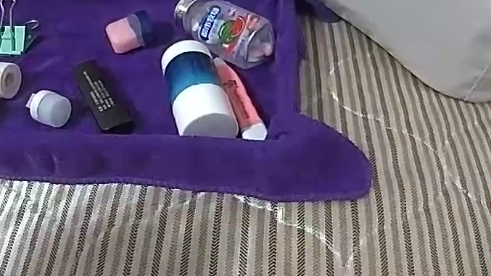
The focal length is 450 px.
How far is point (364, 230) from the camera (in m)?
0.243
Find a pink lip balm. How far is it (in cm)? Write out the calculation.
Position in the image: (127, 35)
Edges: (110, 42), (151, 23)
Size in pixels = sqrt((151 - 110)**2 + (42 - 23)**2) = 45 px
Actual size ~ 3.6 cm
Distance from the camera = focal length * actual size / size in pixels = 450 * 3.6 / 45 = 36.0 cm
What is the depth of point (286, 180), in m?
0.247
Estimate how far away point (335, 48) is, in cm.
34.4
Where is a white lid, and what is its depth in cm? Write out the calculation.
Position in the image: (180, 48)
Edges: (161, 60), (204, 45)
Size in pixels = sqrt((204 - 161)**2 + (60 - 45)**2) = 46 px
Actual size ~ 3.2 cm
Distance from the camera = focal length * actual size / size in pixels = 450 * 3.2 / 46 = 31.3 cm
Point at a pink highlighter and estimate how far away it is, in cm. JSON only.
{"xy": [252, 126], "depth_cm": 27.5}
